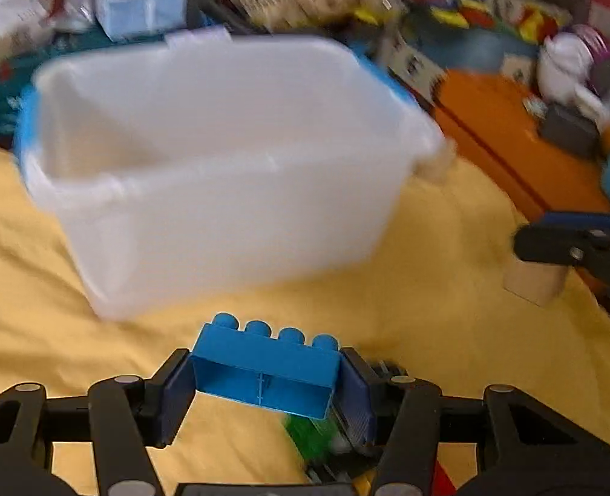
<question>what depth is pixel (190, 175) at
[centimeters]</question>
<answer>It's roughly 22.9 centimeters from the lens.</answer>
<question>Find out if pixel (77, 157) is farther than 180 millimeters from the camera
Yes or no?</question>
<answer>Yes</answer>
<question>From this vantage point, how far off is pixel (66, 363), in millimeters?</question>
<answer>The camera is 271 millimeters from pixel (66, 363).</answer>
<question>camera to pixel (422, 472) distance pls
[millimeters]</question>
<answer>Roughly 66 millimeters.</answer>
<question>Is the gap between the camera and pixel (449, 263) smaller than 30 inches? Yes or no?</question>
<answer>Yes</answer>
